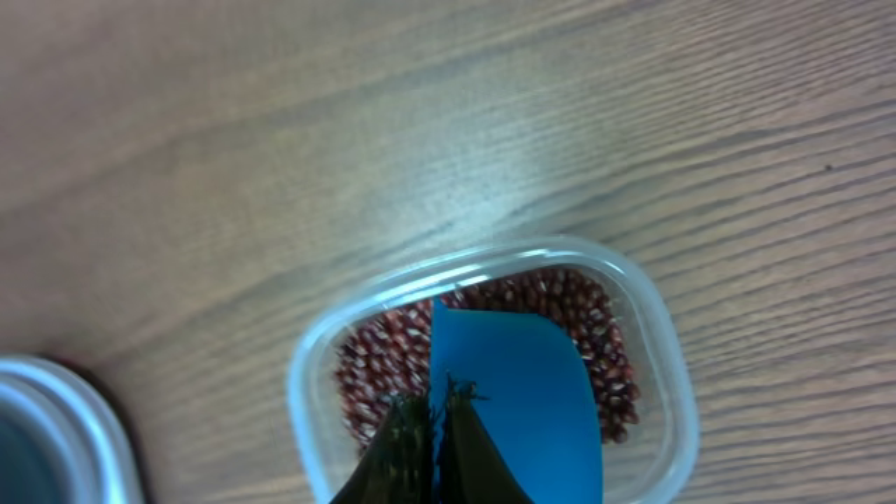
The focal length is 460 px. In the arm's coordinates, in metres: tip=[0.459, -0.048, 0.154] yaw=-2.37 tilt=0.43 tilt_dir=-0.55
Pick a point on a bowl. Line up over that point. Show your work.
Bowl: at (465, 268)
Where the gripper would land: (477, 309)
Error right in the picture ≈ -0.002 m
Error up in the picture ≈ 0.027 m
Picture right, in the arm's axes = (cos(yaw), sin(yaw)) = (cos(-2.37), sin(-2.37)) = (-0.717, -0.697)
Picture up, in the arm's axes = (-sin(yaw), cos(yaw)) = (0.697, -0.717)
Move = error right * picture right + error up * picture up = -0.002 * (-0.717, -0.697) + 0.027 * (0.697, -0.717) = (0.020, -0.018) m
Goal = tip + move = (0.459, -0.048) + (0.020, -0.018) = (0.479, -0.066) m
Distance to move = sqrt(0.020^2 + (-0.018)^2) = 0.027 m
Lined up already (within 0.02 m)? 0.027 >= 0.02, so no
